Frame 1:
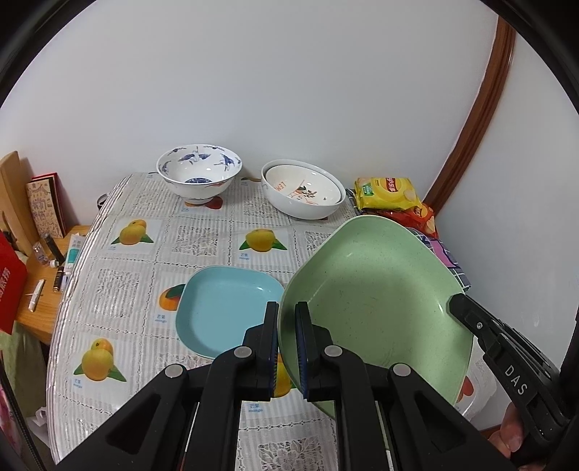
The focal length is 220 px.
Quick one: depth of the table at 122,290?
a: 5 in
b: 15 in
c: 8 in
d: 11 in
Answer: d: 11 in
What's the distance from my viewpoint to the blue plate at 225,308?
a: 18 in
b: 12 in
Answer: b: 12 in
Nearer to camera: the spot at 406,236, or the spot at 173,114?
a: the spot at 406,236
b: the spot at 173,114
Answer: a: the spot at 406,236
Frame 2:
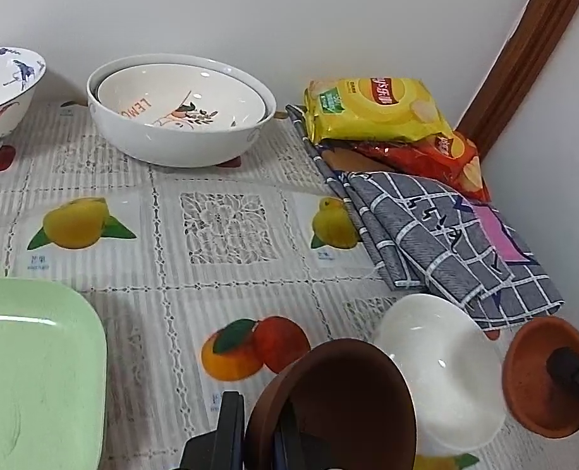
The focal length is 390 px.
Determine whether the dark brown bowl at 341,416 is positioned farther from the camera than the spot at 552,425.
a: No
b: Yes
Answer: a: No
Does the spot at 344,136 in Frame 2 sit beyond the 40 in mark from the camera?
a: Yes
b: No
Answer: b: No
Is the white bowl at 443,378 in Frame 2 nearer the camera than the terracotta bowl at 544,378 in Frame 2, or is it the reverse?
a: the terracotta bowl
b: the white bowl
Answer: a: the terracotta bowl
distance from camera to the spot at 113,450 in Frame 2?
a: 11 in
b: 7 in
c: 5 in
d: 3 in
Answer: b: 7 in
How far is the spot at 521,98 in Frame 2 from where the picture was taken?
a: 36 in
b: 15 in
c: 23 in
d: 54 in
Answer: c: 23 in
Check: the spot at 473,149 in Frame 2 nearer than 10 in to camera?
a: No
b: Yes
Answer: a: No
